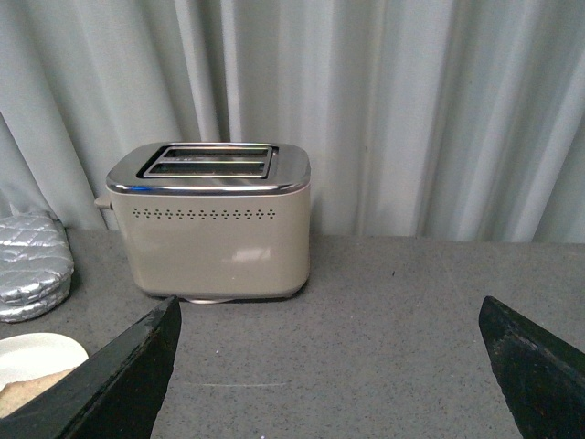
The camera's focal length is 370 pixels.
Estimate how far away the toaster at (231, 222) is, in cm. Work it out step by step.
Physical size ~ 23.8 cm
Edges: (118, 222), (309, 222)
Size in the image = 309 - 118 = 191 px
Distance = focal length * physical size / size in the image = 370 * 23.8 / 191 = 46.1 cm
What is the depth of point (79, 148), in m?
0.632
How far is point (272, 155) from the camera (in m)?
0.504
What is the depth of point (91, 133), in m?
0.625
